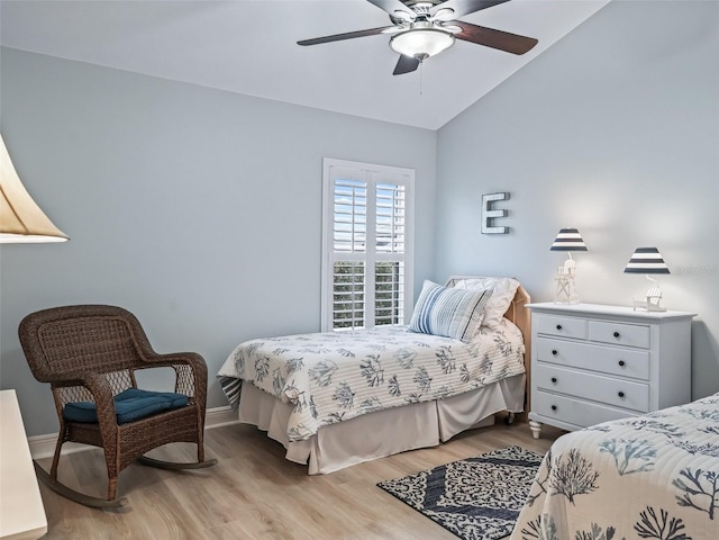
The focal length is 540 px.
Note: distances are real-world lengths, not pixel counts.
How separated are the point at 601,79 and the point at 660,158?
2.43 feet

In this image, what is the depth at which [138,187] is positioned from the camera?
368cm

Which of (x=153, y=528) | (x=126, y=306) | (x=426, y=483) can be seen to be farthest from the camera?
(x=126, y=306)

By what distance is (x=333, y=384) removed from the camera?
10.5 feet

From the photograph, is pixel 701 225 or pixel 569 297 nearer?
pixel 701 225

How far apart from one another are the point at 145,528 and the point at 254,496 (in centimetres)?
55

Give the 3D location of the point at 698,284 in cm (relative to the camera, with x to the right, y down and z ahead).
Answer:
(207, 9, 333)

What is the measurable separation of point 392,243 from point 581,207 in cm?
162

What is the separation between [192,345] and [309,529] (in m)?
1.82

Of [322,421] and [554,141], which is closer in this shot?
[322,421]

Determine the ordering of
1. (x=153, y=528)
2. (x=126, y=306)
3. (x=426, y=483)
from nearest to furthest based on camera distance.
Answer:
(x=153, y=528) → (x=426, y=483) → (x=126, y=306)

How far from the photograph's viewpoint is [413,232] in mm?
5047

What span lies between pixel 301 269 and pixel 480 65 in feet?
6.98

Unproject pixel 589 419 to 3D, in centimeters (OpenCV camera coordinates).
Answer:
(144, 93, 342)

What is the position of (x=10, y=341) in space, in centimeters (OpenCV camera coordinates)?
(-211, 43, 329)

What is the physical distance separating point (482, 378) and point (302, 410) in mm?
1433

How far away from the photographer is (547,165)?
13.8ft

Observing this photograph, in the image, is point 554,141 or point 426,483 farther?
point 554,141

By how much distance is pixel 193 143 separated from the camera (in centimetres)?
389

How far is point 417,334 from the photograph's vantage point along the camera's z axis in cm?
411

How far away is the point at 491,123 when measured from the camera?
4664 mm

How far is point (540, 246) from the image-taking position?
14.1 ft

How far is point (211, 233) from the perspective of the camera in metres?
3.96
